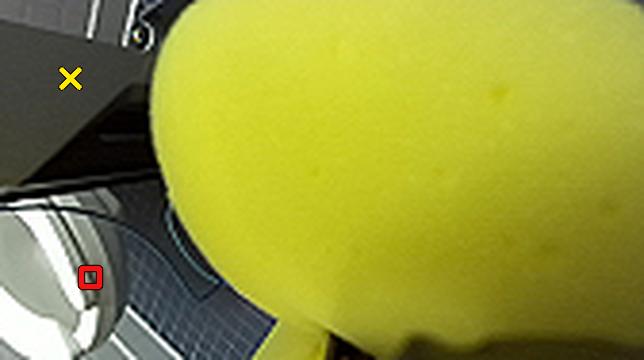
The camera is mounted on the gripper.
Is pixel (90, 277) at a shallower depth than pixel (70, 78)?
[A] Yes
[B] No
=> [B]
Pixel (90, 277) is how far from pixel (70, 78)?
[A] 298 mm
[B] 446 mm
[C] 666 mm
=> [B]
